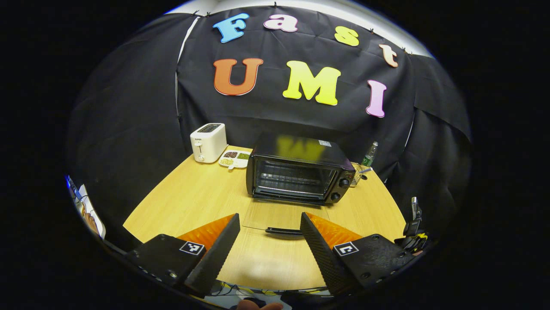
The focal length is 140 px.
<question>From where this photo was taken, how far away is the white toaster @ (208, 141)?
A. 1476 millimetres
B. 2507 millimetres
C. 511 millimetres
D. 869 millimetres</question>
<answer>C.</answer>
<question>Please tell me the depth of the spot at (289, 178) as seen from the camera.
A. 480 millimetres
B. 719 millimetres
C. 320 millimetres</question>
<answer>A.</answer>
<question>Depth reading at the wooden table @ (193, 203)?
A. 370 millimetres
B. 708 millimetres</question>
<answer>A.</answer>
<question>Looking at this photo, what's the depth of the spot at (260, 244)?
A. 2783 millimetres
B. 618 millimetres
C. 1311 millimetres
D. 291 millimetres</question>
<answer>D.</answer>
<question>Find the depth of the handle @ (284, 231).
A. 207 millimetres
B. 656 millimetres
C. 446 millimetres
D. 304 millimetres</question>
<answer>D.</answer>
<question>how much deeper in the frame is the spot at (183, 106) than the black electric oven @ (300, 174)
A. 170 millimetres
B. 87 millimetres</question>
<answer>A.</answer>
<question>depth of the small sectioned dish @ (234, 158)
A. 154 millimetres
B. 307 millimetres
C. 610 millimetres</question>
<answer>C.</answer>
